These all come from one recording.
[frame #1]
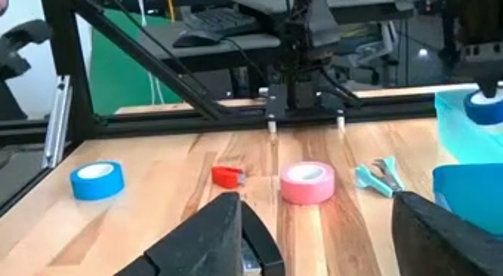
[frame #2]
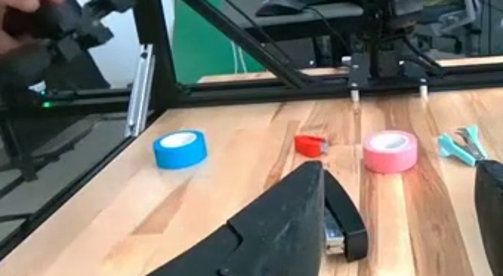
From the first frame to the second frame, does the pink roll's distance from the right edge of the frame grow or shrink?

shrink

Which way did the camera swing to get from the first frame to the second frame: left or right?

left

